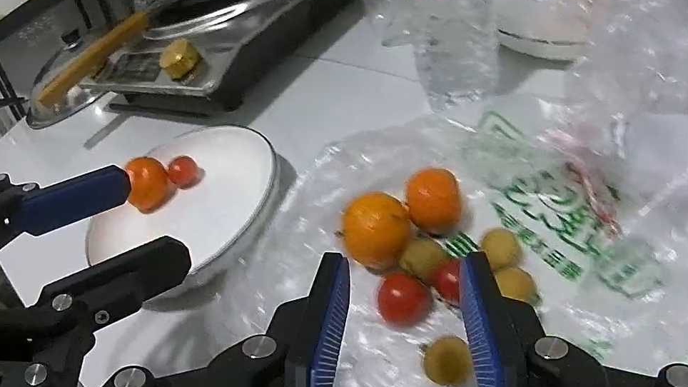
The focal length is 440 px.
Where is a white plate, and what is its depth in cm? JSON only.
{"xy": [213, 215], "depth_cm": 32.4}
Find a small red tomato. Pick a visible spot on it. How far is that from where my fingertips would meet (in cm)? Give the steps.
Where the fingertips would meet: at (407, 269), depth ≈ 12.9 cm
Small red tomato: at (403, 298), depth ≈ 22.2 cm
Forward = object depth - fingertip depth = 22.2 - 12.9 = 9.3 cm
Right of the fingertips ≈ -0.1 cm
Down from the fingertips ≈ 4.3 cm
Straight-line distance = sqrt(forward^2 + right^2 + down^2) = sqrt(9.3^2 + (-0.1)^2 + 4.3^2) = 10.2 cm
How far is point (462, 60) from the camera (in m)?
0.34
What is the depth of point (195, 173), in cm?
35.3
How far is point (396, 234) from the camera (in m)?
0.24
